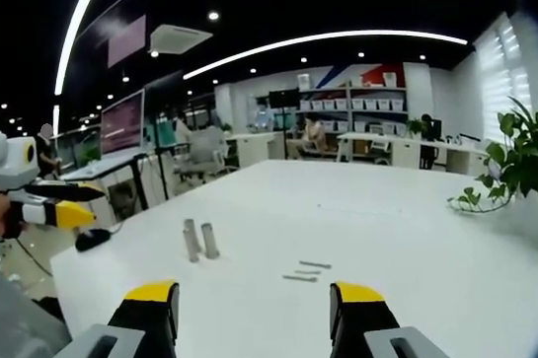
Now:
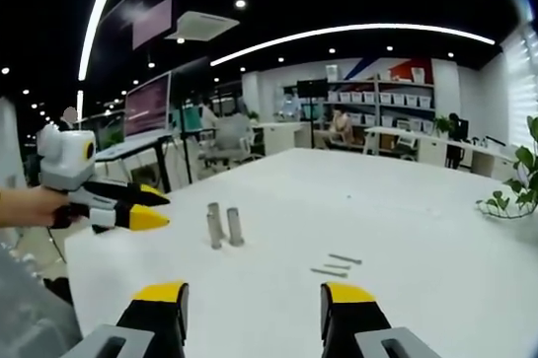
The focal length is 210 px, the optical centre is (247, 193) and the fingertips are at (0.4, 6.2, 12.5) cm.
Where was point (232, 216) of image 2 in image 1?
[206, 231]
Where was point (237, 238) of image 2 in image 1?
[212, 251]
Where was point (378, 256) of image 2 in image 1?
[348, 260]
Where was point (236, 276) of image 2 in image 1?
[214, 287]
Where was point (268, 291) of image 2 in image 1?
[244, 299]
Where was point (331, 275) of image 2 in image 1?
[301, 280]
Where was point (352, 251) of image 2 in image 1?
[323, 257]
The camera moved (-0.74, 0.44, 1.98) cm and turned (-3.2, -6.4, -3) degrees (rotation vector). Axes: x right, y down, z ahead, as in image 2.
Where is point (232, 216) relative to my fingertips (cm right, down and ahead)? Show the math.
Same point in image 1: (206, 231)
Lens distortion: small
Without the rotation = (206, 231) rotated by (3.2, 6.4, 3) degrees = (229, 217)
Parallax in x = 229 - 232 = -3 px, too small to triangulate
Depth ~ 33.3 cm
Right of the camera = (x - centre x) * depth / focal length = (232 - 247) * 33.3 / 210 = -2.4 cm
Down from the camera = (y - centre y) * depth / focal length = (216 - 193) * 33.3 / 210 = 3.6 cm
From the fingertips = (right, down, depth) - fingertips = (-2.4, 3.6, 33.3) - (0.4, 6.2, 12.5) = (-2.8, -2.6, 20.8) cm
Between the fingers? no
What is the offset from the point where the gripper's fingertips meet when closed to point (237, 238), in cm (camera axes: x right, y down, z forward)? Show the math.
Same point in image 1: (212, 251)
Lens distortion: small
Without the rotation = (212, 251) rotated by (3.2, 6.4, 3) degrees = (233, 237)
Parallax in x = 233 - 237 = -4 px, too small to triangulate
Depth ~ 34.8 cm
Right of the camera = (x - centre x) * depth / focal length = (237 - 247) * 34.8 / 210 = -1.7 cm
Down from the camera = (y - centre y) * depth / focal length = (238 - 193) * 34.8 / 210 = 7.5 cm
From the fingertips = (right, down, depth) - fingertips = (-1.7, 7.5, 34.8) - (0.4, 6.2, 12.5) = (-2.1, 1.3, 22.3) cm
Between the fingers? no
